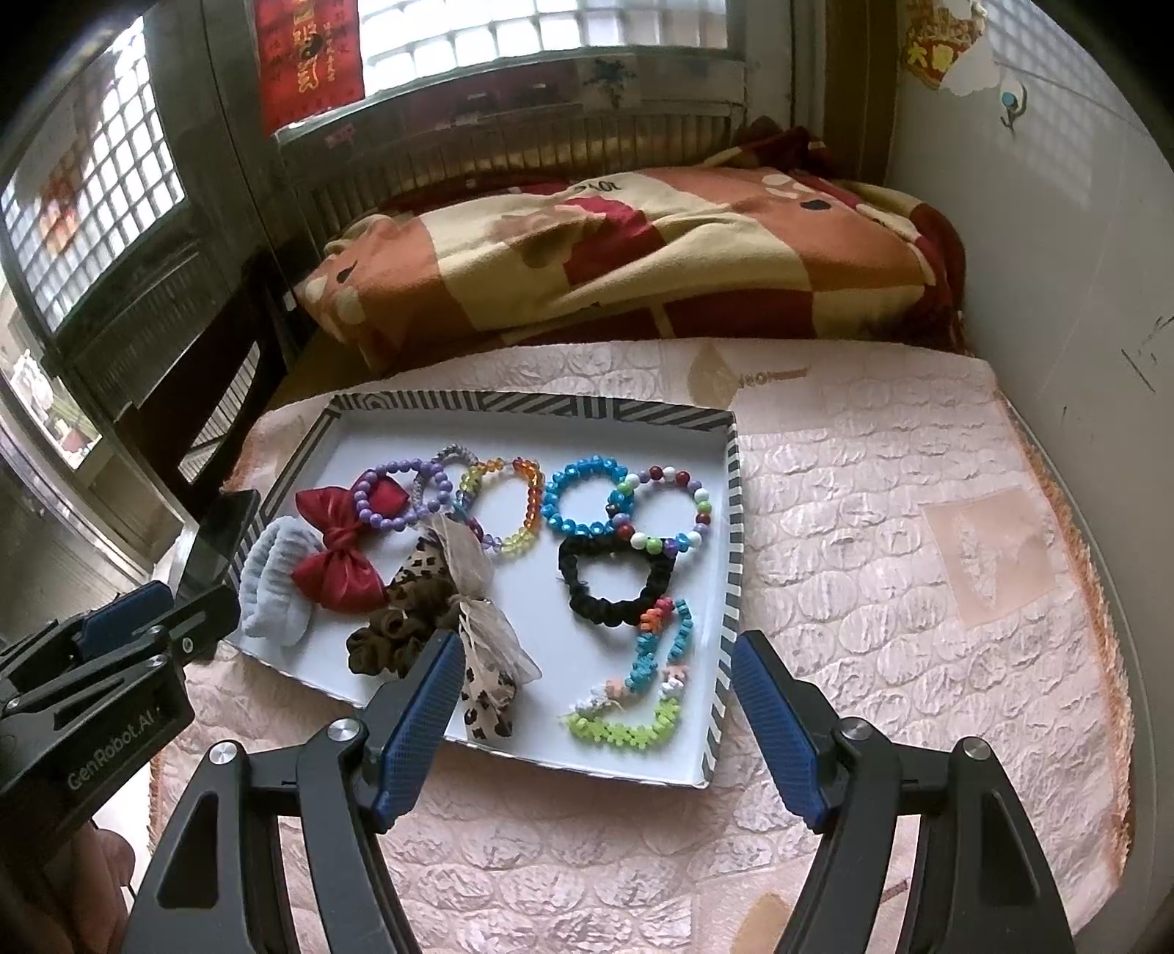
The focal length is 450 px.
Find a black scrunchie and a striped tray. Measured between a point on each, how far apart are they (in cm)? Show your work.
Black scrunchie: at (601, 610), depth ≈ 23.1 cm
Striped tray: at (360, 432), depth ≈ 34.8 cm
Gap in the image plane ≈ 23.7 cm
Depth gap = 34.8 - 23.1 = 11.7 cm
Straight-line distance = √(gap in the image plane² + depth gap²) = √(23.7² + 11.7²) = 26.4 cm
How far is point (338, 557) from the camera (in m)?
0.26
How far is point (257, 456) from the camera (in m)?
0.35
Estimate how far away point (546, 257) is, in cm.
31.9
